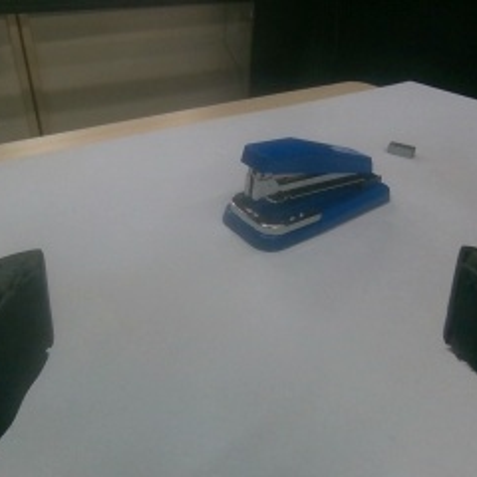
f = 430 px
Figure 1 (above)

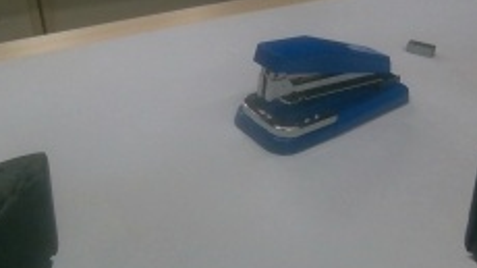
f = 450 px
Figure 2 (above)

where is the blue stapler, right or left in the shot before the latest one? Right
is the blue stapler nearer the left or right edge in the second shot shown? Right
